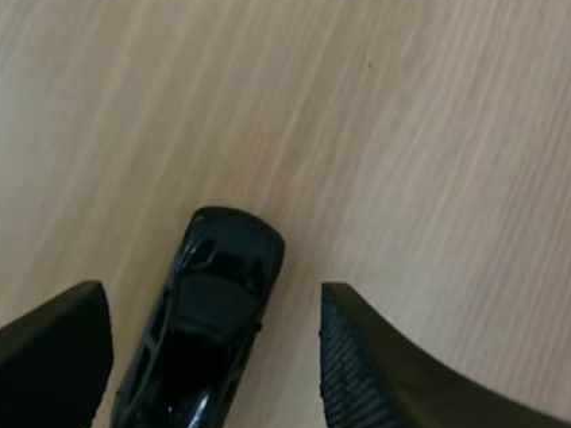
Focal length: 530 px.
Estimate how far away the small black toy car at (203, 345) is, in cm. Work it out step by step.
Real size ≈ 2.7 cm
Edges: (148, 322), (246, 363)
Apparent size = √((246 − 148)² + (363 − 322)²) = 106 px
Distance = focal length × real size / apparent size = 530 × 2.7 / 106 = 13.5 cm
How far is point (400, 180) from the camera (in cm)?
15.8
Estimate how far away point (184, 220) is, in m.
0.150
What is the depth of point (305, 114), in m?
0.156
